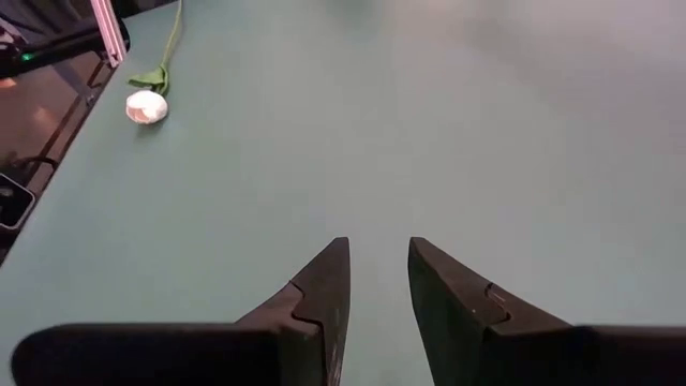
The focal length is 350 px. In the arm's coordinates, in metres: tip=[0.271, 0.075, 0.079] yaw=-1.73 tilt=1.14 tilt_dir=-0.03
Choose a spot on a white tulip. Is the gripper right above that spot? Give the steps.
White tulip: at (146, 103)
Where the gripper would land: (415, 348)
Error right in the image ~ -0.240 m
Error up in the image ~ 0.255 m
Image right, in the arm's axes = (cos(yaw), sin(yaw)) = (cos(-1.73), sin(-1.73)) = (-0.159, -0.987)
Image up, in the arm's axes = (-sin(yaw), cos(yaw)) = (0.987, -0.159)
Move = error right * image right + error up * image up = -0.240 * (-0.159, -0.987) + 0.255 * (0.987, -0.159) = (0.290, 0.196) m
New position = tip + move = (0.271, 0.075) + (0.290, 0.196) = (0.561, 0.271) m
Length of the move = sqrt(0.290**2 + 0.196**2) = 0.350 m
Lined up (within 0.02 m)? 0.350 >= 0.02, so no
